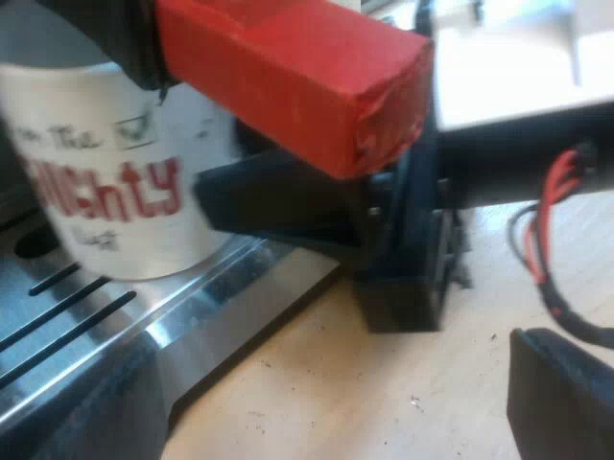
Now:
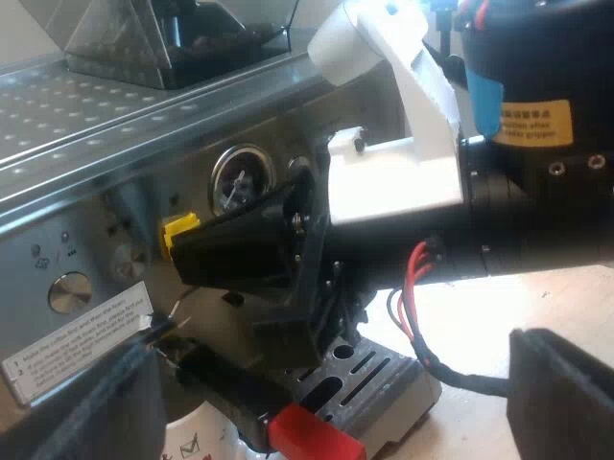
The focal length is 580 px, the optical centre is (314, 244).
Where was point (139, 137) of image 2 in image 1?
out of view
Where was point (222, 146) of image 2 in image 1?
out of view
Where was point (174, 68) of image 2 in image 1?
out of view
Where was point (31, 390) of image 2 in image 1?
out of view
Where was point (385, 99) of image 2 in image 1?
out of view
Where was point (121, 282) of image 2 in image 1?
out of view
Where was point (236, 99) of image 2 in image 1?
out of view
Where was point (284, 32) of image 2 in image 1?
out of view
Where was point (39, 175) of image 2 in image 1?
out of view
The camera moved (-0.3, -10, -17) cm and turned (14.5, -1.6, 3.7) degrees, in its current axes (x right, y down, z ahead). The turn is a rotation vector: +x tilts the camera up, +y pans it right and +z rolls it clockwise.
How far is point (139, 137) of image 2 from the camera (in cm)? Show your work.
Same point in image 1: out of view, so can't triangulate
Depth ≈ 27.1 cm
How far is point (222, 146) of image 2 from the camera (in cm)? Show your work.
Same point in image 1: out of view, so can't triangulate
Depth ≈ 29.1 cm
